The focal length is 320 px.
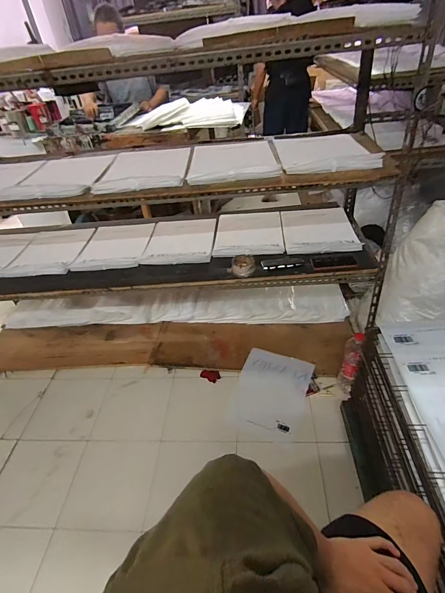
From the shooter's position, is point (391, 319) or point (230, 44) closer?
point (230, 44)

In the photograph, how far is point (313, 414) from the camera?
1318 millimetres

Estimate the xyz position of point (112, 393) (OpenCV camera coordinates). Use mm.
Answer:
(-509, 450, 1497)

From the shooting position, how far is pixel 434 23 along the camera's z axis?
2.657ft

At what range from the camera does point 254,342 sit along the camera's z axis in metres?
1.65

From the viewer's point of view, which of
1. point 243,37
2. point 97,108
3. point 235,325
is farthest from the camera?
point 97,108

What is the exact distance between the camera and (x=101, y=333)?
1846 mm

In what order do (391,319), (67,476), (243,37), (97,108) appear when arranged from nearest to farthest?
(243,37)
(67,476)
(391,319)
(97,108)

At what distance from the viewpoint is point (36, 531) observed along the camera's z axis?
3.654ft

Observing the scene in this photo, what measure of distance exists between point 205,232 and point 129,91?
5.256 ft

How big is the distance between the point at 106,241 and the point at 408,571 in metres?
1.54

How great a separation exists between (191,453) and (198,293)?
78.5 centimetres

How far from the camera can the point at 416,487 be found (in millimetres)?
735

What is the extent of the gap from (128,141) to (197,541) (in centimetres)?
211.1

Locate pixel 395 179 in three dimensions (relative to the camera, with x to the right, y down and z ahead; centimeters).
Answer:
(55.8, -37.7, 104.4)

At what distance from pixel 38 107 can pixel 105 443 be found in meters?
2.22

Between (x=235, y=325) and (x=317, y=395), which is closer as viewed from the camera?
(x=317, y=395)

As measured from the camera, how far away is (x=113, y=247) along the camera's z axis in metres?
1.53

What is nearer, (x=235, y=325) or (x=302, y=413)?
(x=302, y=413)

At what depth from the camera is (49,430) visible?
54.78 inches

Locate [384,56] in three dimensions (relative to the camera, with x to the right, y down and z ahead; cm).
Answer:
(63.3, -93.8, 126.5)

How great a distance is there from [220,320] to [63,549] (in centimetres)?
113.6

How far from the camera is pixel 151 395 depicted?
1.46 metres
